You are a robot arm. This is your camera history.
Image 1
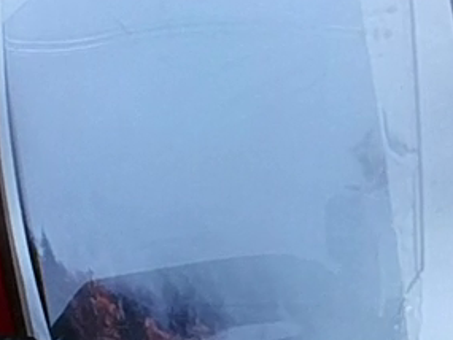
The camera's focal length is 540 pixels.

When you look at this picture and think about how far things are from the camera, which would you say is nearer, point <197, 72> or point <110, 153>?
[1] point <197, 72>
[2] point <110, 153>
1
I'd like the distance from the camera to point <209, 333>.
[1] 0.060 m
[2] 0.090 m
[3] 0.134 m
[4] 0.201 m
4
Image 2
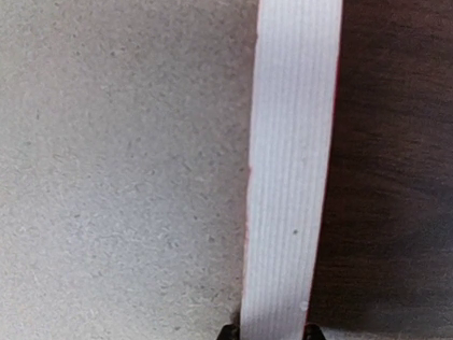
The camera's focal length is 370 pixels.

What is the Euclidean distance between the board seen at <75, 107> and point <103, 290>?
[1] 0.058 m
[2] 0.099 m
1
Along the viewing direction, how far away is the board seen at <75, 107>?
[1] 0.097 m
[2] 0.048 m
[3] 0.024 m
1
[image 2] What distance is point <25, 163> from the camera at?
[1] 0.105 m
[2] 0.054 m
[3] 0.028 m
1
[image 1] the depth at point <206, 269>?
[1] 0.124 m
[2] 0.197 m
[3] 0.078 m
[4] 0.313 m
2
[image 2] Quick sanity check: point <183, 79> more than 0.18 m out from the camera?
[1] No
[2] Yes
1
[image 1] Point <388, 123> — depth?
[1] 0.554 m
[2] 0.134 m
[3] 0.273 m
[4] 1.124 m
2
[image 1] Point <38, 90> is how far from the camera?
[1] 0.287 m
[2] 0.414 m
1
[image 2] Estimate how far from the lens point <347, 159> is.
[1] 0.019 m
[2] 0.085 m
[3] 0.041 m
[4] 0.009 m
2
